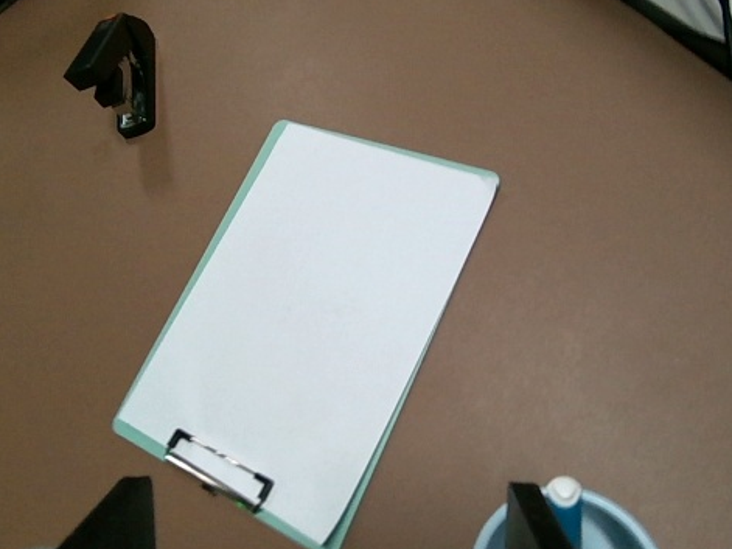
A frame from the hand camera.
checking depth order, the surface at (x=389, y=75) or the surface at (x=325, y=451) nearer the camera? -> surface at (x=325, y=451)
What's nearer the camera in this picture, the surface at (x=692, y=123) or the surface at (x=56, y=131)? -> surface at (x=692, y=123)
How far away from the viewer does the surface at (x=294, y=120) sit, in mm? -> 557
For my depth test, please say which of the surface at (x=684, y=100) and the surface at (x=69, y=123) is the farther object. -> surface at (x=69, y=123)
